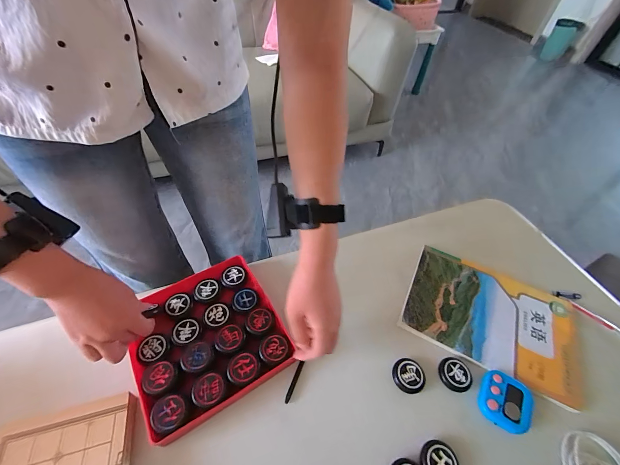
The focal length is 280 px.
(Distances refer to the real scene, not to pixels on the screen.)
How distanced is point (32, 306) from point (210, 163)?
0.931 metres

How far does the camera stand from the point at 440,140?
168.8cm

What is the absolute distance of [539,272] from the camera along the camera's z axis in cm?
59.8

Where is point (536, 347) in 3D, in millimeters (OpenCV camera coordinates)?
(347, 177, 435)

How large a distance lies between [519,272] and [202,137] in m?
0.683

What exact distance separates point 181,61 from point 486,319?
1.825ft

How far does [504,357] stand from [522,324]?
0.081 m

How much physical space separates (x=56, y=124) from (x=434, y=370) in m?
0.558

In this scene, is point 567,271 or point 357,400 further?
point 567,271

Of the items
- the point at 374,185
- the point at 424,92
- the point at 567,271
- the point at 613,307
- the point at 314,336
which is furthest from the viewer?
the point at 424,92

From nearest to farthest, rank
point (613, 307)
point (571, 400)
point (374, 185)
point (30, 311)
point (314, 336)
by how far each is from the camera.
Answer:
point (314, 336)
point (571, 400)
point (613, 307)
point (30, 311)
point (374, 185)

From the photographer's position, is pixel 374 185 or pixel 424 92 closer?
pixel 374 185

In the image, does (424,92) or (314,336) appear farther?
(424,92)

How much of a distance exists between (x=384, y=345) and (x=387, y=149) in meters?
1.319

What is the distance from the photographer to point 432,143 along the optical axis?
1.672 meters

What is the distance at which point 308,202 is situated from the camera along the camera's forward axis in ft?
1.076

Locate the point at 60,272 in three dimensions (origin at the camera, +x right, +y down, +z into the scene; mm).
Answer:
(-264, 42, 302)

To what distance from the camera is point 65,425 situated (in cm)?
33.1

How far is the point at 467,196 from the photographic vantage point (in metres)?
1.300

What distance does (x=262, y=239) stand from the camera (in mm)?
607

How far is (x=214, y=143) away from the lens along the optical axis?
0.405 meters

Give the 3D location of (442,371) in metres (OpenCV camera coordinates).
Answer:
(0.189, 0.199, 0.406)

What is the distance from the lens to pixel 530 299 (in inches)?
19.09
